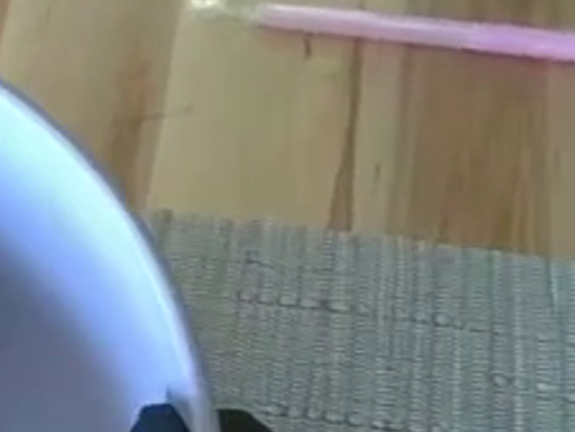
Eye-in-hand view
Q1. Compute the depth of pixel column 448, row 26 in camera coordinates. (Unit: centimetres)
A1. 21.7 cm.

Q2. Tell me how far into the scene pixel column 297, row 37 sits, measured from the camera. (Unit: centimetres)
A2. 20.9 cm.

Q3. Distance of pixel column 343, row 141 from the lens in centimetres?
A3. 19.7 cm.

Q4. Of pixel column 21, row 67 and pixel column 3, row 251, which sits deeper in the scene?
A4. Pixel column 21, row 67.

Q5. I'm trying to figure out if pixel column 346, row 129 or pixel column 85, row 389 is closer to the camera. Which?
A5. Pixel column 85, row 389.

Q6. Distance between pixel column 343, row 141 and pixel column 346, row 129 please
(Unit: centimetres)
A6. 0.4 cm.

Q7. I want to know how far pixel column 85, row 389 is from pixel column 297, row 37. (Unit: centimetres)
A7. 12.3 cm.

